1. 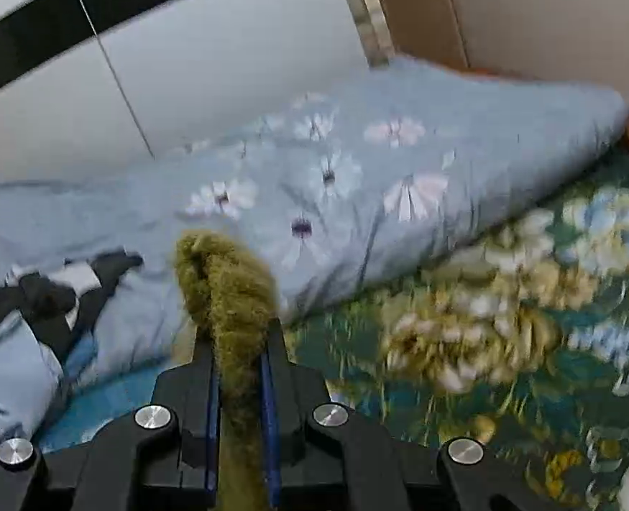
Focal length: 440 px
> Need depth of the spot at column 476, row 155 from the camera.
71.1 cm
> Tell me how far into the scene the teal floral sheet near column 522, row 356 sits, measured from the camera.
46.3 cm
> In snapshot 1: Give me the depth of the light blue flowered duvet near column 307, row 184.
89.5 cm
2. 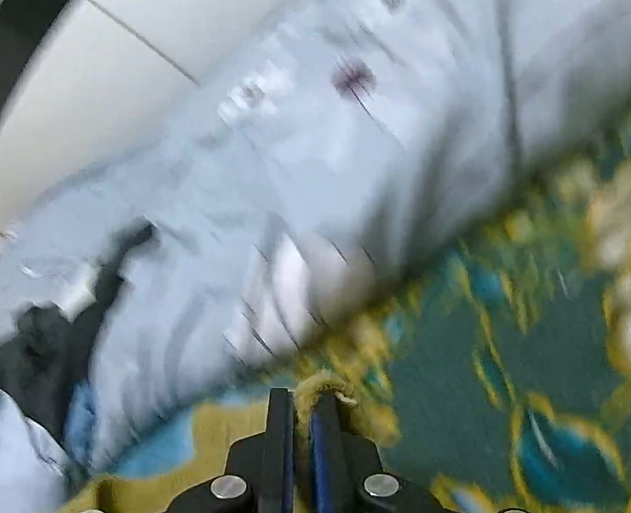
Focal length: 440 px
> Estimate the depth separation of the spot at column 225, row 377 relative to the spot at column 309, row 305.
4.9 cm
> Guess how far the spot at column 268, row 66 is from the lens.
69.4 cm
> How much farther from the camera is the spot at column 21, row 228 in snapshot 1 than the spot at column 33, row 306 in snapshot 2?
64.5 cm
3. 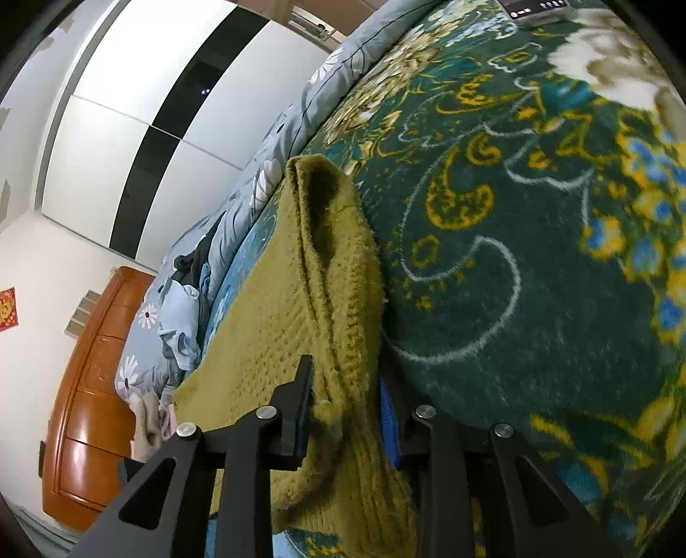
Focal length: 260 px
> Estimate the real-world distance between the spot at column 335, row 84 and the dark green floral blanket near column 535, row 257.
50.0 cm
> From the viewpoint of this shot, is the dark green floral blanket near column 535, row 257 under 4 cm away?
nope
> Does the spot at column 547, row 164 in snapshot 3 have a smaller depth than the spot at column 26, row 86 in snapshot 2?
yep
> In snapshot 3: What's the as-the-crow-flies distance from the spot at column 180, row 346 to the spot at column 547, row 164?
71.4 cm
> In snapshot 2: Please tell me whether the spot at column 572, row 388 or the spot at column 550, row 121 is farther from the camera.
the spot at column 550, row 121
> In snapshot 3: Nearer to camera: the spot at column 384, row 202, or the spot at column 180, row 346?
the spot at column 384, row 202
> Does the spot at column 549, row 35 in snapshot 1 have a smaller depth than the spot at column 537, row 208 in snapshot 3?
nope
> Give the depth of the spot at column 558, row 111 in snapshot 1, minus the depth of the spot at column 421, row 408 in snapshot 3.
64.7 cm
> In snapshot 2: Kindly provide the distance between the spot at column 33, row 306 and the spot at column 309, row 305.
49.1 cm
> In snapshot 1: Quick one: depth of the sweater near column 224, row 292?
11.5 cm
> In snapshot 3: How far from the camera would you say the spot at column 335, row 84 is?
38.5 cm
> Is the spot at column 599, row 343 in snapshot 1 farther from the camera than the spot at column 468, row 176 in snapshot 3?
yep
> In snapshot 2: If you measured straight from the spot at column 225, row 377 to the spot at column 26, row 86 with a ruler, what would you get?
156.7 cm
